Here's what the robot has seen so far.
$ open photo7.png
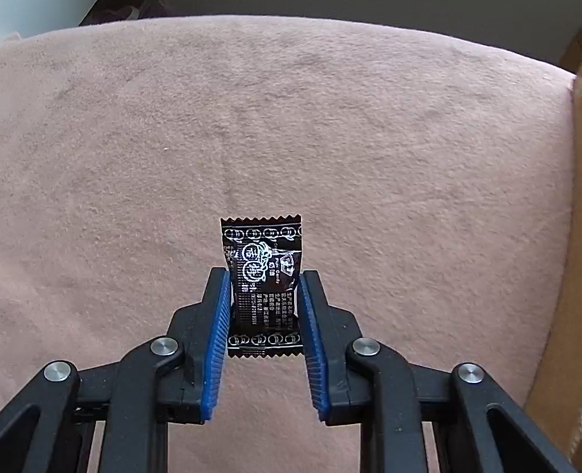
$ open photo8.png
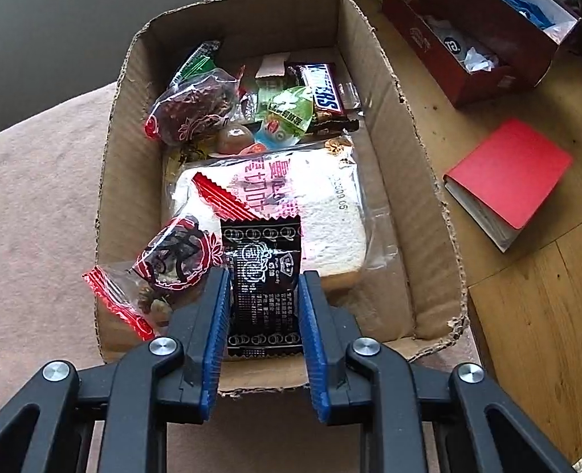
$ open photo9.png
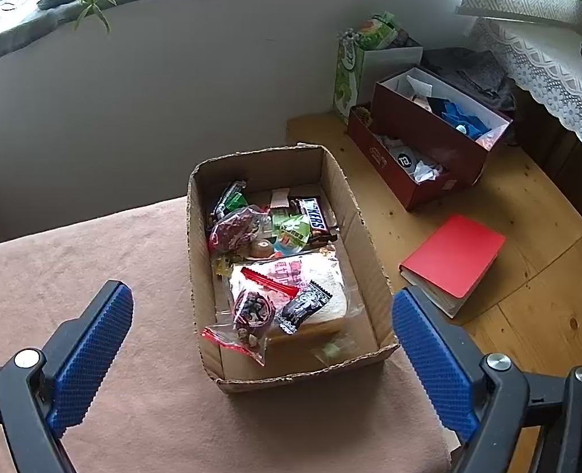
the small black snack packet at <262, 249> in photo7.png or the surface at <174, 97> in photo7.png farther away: the surface at <174, 97> in photo7.png
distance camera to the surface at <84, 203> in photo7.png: 21 cm
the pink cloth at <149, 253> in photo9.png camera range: 39 cm
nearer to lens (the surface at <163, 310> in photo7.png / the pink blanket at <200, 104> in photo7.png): the surface at <163, 310> in photo7.png
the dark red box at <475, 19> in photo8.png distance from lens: 47 cm
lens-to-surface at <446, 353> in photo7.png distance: 15 cm
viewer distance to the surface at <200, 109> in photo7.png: 21 cm
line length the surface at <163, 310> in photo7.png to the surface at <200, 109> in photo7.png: 13 cm
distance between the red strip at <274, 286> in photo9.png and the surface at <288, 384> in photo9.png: 10 cm
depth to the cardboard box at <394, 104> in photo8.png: 19 cm
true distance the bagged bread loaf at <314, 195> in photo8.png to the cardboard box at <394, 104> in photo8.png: 7 cm
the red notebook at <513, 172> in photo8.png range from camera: 46 cm
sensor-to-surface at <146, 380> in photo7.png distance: 7 cm
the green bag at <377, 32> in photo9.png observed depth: 72 cm
